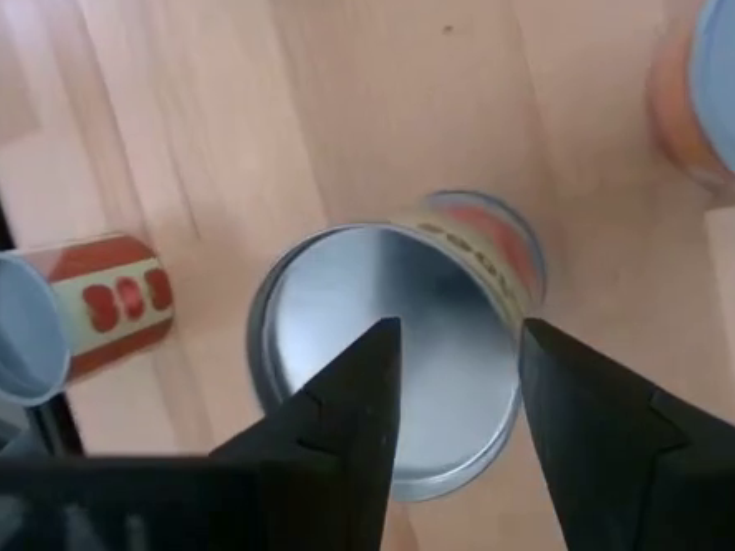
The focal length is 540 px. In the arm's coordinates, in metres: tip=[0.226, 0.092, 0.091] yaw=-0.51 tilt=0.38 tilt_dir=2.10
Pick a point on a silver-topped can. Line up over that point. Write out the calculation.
Silver-topped can: at (446, 369)
Where the gripper would land: (481, 334)
Gap right in the picture: about -0.008 m
Gap up in the picture: about -0.009 m
Picture right, in the arm's axes = (cos(yaw), sin(yaw)) = (cos(-0.51), sin(-0.51)) = (0.873, -0.488)
Picture up, in the arm's axes = (-sin(yaw), cos(yaw)) = (0.488, 0.873)
Move = gap right * picture right + gap up * picture up = -0.008 * (0.873, -0.488) + (-0.009) * (0.488, 0.873) = (-0.011, -0.004) m
Goal = tip + move = (0.226, 0.092) + (-0.011, -0.004) = (0.215, 0.088) m
Length of the move = sqrt((-0.011)^2 + (-0.004)^2) = 0.012 m
Lined up to begin with (within 0.02 m)? 0.012 < 0.02, so yes
